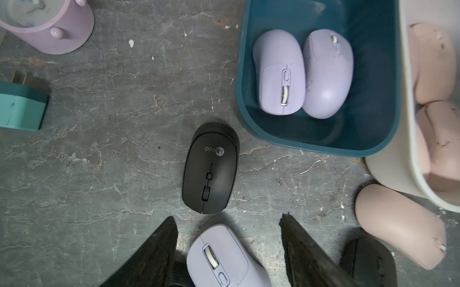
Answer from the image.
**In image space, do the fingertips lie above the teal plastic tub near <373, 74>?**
no

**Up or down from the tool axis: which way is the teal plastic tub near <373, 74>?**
up

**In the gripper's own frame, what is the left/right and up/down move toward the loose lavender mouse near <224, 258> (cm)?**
left 0.5 centimeters and down 8.8 centimeters

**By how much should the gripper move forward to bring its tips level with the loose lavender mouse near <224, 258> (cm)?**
about 3.1 centimeters

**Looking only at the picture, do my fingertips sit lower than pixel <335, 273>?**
no

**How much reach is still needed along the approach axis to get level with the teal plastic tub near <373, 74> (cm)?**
about 13.3 centimeters

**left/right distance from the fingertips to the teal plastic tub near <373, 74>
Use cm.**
right 16.6 centimeters

